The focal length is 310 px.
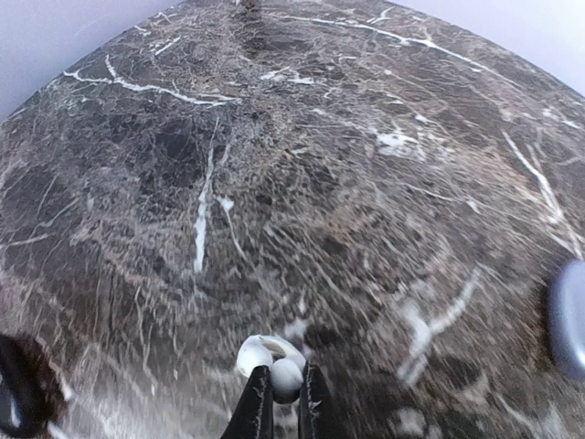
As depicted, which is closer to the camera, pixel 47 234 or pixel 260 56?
pixel 47 234

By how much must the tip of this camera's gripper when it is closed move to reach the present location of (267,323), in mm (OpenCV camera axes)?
(-8, -5, 44)

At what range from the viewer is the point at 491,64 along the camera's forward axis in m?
0.238

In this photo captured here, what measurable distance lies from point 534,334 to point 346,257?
0.362 ft

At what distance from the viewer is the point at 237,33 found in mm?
289

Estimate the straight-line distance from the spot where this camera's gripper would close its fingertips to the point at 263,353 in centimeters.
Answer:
1.1

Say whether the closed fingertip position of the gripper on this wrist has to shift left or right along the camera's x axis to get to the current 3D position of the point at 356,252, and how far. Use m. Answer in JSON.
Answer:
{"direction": "right", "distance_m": 0.035}

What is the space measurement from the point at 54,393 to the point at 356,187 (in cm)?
20.6

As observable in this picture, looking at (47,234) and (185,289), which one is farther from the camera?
(47,234)

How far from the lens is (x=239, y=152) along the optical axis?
0.194 metres

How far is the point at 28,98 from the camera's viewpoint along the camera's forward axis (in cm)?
30.5

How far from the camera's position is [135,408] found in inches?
4.65

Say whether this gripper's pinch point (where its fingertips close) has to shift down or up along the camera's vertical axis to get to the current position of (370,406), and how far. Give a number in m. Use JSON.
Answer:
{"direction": "down", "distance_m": 0.027}

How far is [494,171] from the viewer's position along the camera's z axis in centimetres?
17.1

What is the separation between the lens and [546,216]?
15.1cm

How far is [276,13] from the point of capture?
31.2 cm

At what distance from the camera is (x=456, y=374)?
11.5 centimetres

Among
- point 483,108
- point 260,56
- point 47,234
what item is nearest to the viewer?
point 47,234

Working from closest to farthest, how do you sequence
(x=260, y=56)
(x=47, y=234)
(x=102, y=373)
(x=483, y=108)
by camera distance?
1. (x=102, y=373)
2. (x=47, y=234)
3. (x=483, y=108)
4. (x=260, y=56)

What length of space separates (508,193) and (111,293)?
0.241 metres

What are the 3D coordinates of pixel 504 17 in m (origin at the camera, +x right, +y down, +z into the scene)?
(0.260, -0.239, 0.252)

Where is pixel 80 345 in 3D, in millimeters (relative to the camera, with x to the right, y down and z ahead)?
(-109, 67, 135)

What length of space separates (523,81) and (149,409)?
386mm

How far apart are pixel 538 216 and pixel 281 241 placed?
0.529 feet

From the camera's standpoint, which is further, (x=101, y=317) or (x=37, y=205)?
(x=37, y=205)

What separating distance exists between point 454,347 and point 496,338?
2.4 centimetres

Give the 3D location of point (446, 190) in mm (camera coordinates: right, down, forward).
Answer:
(95, -17, 166)
